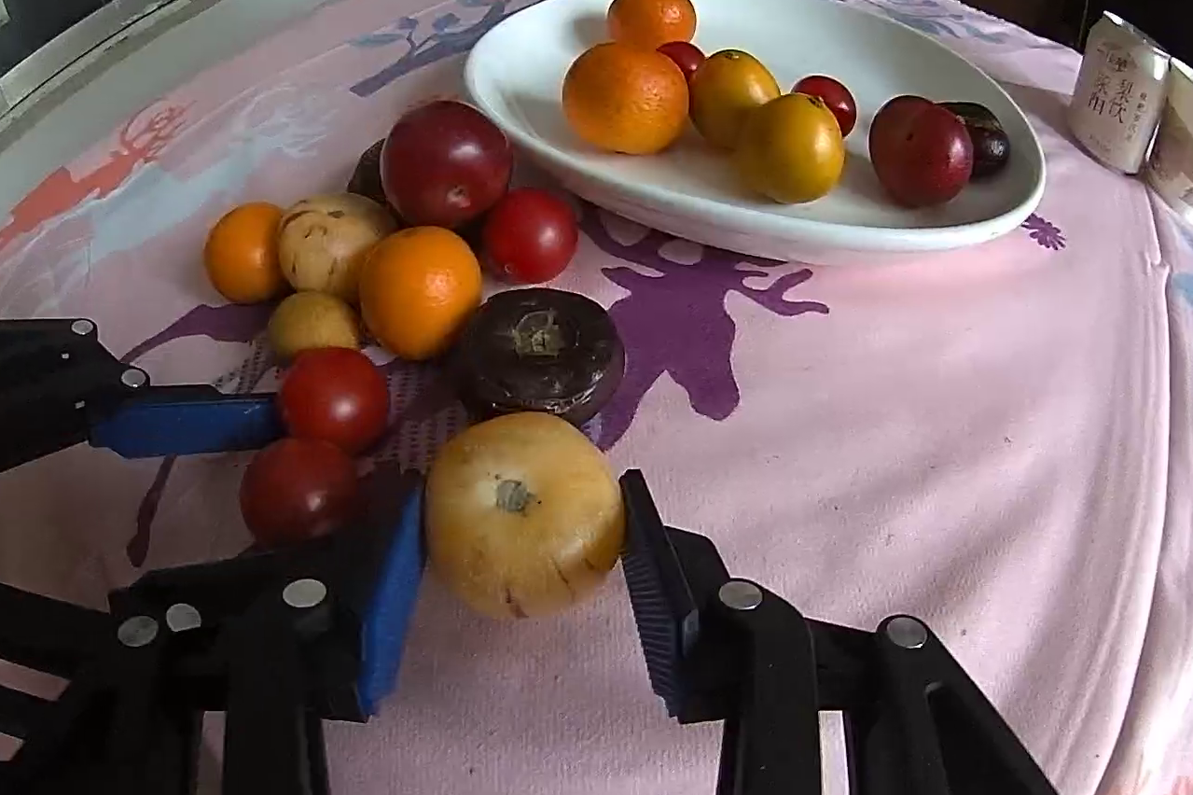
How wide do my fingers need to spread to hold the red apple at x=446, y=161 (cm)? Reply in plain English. The real width of the red apple at x=446, y=161 is roughly 3.8cm.
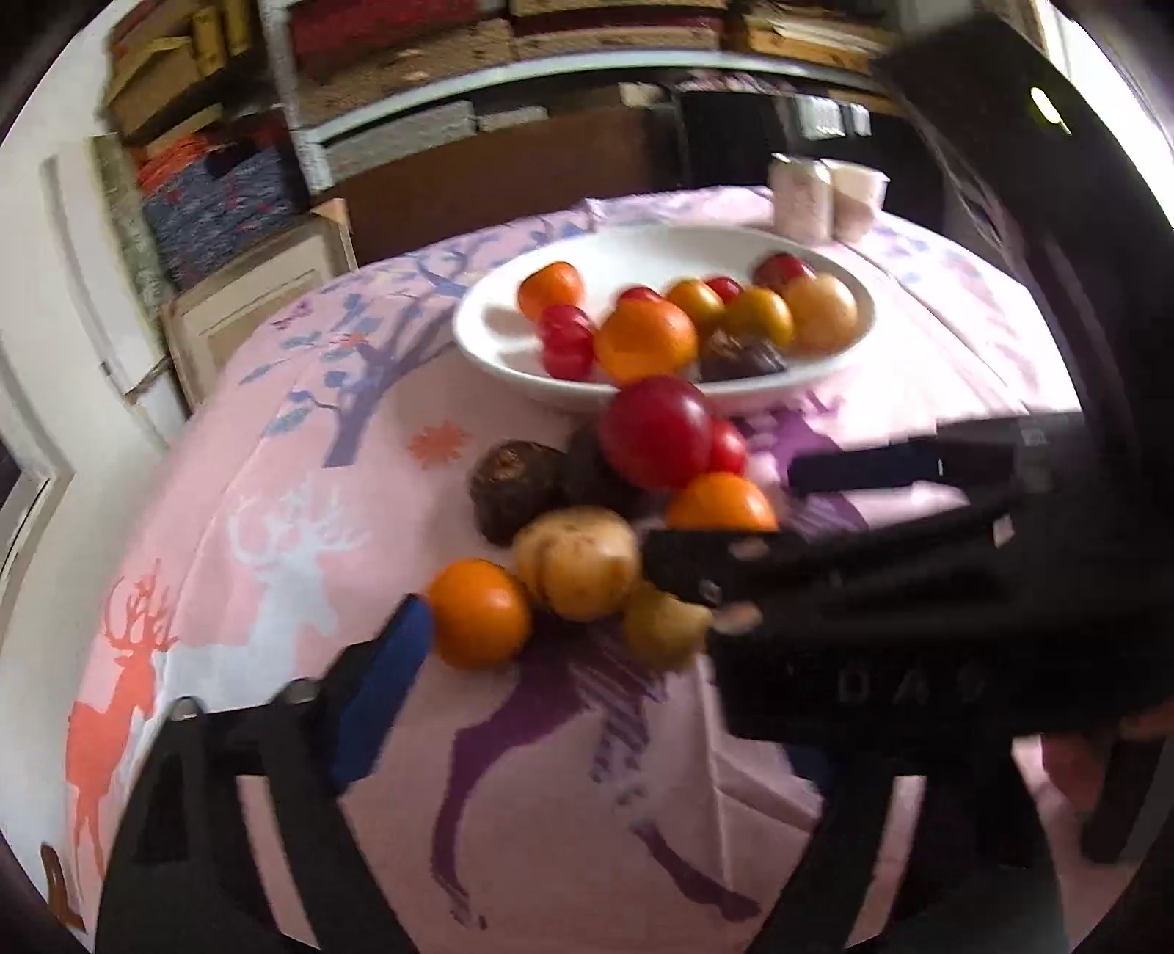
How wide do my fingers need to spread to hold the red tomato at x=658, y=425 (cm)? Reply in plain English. The real width of the red tomato at x=658, y=425 is roughly 3.5cm.
